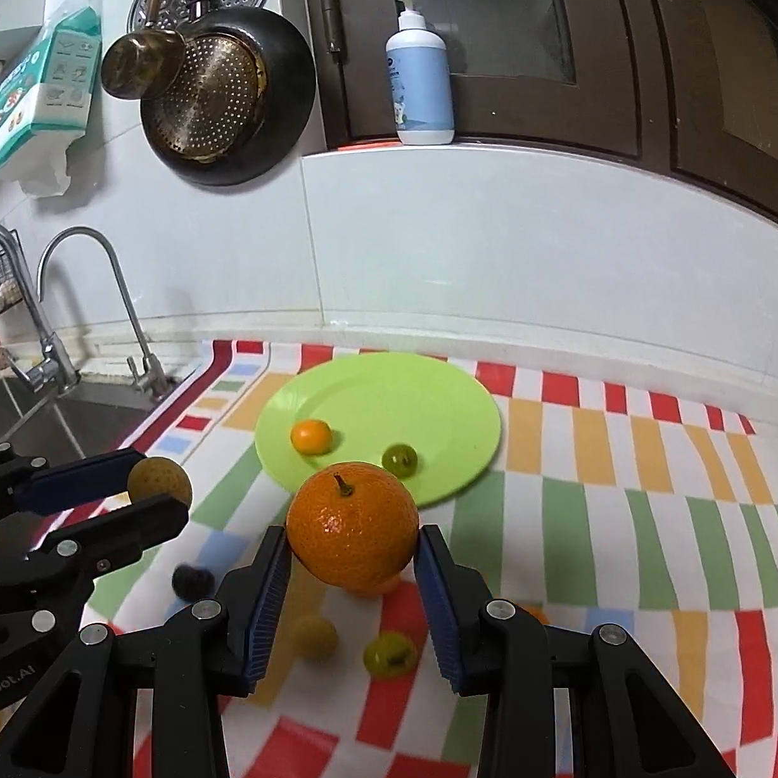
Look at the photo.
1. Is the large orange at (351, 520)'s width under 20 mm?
no
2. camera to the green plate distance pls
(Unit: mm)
389 mm
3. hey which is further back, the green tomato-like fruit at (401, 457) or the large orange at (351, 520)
the green tomato-like fruit
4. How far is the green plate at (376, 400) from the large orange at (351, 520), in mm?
288 mm
